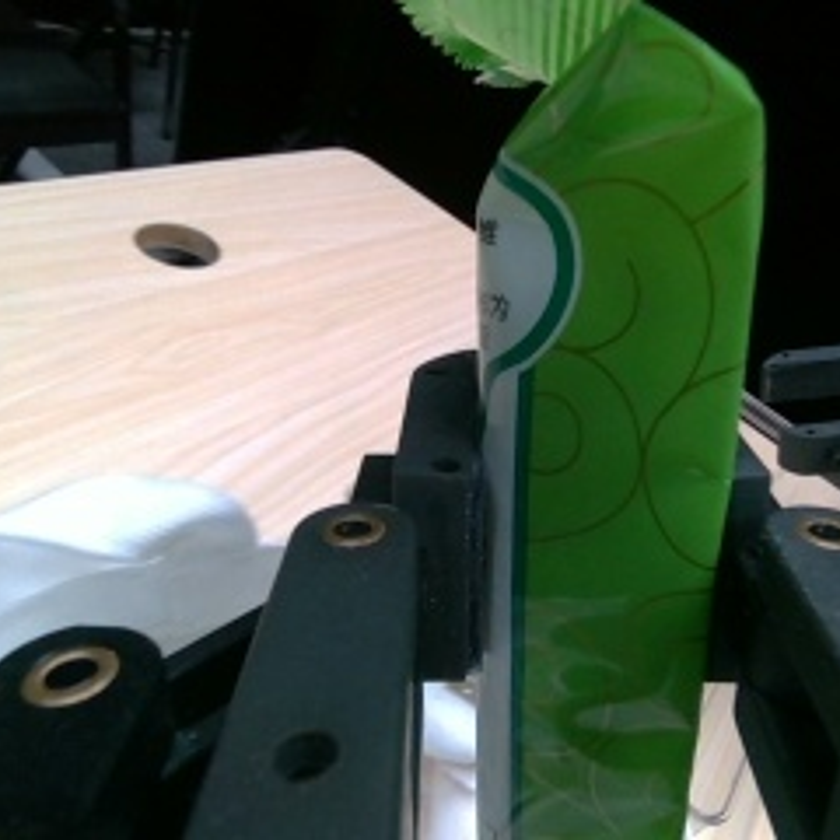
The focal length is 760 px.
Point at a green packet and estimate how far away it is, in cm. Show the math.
Pixel: (624, 194)
Endpoints: (484, 421), (736, 421)
Size in pixels = 736 − 484 = 252 px
Actual size ≈ 2.5 cm
Depth = focal length × actual size ÷ size in pixels = 760 × 2.5 ÷ 252 = 7.5 cm
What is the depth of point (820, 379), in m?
0.331
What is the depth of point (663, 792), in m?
0.088
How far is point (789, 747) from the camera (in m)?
0.071
